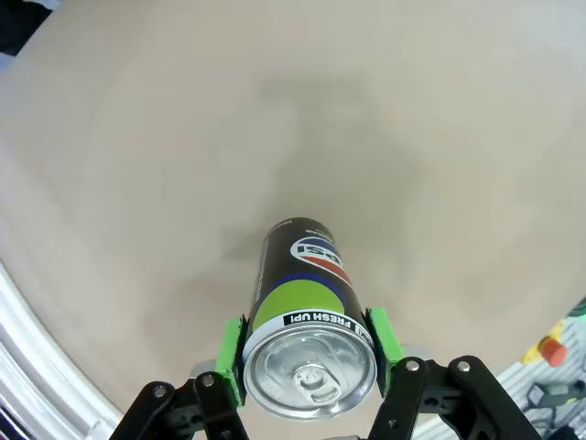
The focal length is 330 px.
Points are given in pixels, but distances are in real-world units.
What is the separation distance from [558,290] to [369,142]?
27.2 centimetres

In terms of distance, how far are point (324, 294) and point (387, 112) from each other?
173 millimetres

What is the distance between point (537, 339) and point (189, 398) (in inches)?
14.89

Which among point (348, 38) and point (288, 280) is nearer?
point (288, 280)

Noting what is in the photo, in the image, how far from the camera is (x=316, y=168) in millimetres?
253

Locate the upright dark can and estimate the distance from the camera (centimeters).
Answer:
(307, 303), 12.7 centimeters

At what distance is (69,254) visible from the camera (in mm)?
266

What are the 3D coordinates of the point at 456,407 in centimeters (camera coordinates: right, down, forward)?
(5.5, 5.9, 9.6)

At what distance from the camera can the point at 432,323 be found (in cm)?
29.0

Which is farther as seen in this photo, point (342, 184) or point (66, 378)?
point (66, 378)

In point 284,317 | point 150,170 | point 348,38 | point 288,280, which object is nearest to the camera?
point 284,317

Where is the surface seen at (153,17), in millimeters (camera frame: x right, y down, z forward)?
(-123, -184, 216)

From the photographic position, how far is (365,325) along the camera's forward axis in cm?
13.1

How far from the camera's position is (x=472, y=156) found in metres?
0.252

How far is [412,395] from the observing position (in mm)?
90

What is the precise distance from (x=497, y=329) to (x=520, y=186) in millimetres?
148

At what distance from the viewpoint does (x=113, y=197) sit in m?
0.254

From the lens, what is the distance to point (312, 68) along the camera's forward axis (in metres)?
0.233
